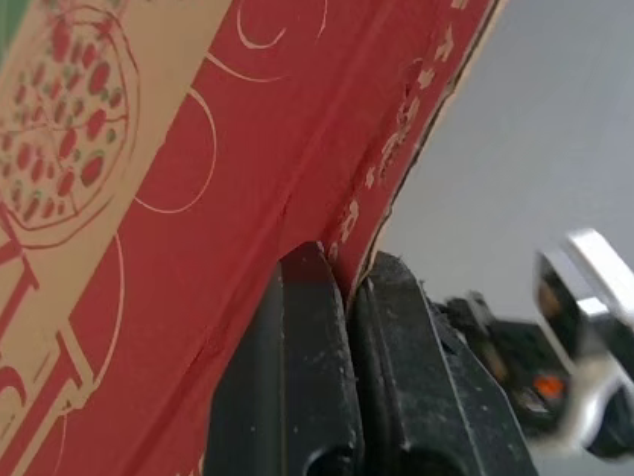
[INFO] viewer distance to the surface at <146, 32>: 156 millimeters
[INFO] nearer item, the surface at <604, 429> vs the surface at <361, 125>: the surface at <361, 125>
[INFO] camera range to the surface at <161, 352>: 128 millimeters
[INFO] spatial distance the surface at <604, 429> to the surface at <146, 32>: 274 millimeters
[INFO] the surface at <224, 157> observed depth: 126 millimeters
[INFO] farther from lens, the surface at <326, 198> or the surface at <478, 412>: the surface at <326, 198>
